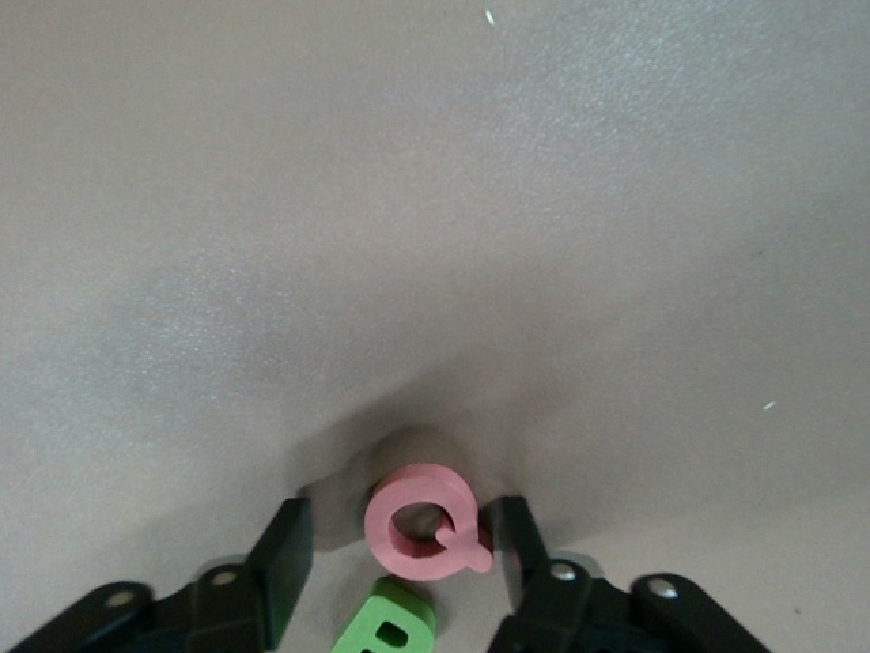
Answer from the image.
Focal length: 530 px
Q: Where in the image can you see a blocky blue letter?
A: This image doesn't seem to have a blocky blue letter in it.
